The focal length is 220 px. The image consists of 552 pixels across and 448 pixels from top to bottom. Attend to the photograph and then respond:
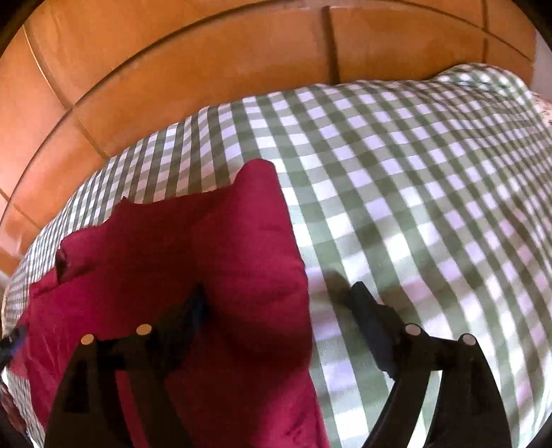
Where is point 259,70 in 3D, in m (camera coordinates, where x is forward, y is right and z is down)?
(0.268, -0.025, -0.228)

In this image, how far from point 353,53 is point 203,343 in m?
0.402

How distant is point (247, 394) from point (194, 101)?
358mm

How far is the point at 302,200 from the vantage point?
0.487ft

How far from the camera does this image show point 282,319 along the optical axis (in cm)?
9.7

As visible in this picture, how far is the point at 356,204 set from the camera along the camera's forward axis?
140 mm

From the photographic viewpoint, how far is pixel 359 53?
25.3 cm

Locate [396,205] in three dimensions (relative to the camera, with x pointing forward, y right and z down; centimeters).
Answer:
(13.3, 8.2, -1.3)

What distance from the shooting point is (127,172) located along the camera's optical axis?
241 mm

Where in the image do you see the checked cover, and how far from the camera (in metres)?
(420, 187), 0.137 metres

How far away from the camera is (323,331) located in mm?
104

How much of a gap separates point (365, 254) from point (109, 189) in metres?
0.310

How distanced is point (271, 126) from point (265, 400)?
214mm

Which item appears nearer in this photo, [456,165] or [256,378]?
[256,378]

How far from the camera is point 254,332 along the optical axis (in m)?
0.097

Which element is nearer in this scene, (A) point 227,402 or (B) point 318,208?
(A) point 227,402

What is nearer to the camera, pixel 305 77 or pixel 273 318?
pixel 273 318

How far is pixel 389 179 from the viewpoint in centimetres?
14.6
